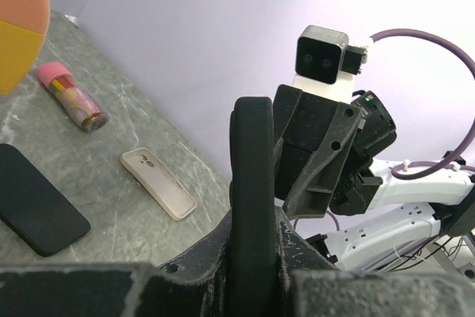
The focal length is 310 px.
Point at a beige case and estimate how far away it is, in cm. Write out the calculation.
Pixel: (140, 162)
Edge pixels: (130, 150), (189, 214)
Apparent size = √((189 − 130)² + (214 − 150)²) = 87 px
Real size ≈ 15.8 cm
Distance = focal length × real size ÷ apparent size = 310 × 15.8 ÷ 87 = 56.3 cm
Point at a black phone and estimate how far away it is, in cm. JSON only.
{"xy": [12, 187], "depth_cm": 34.8}
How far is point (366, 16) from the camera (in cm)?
67.3
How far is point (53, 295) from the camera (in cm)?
3.3
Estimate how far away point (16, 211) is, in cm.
33.5
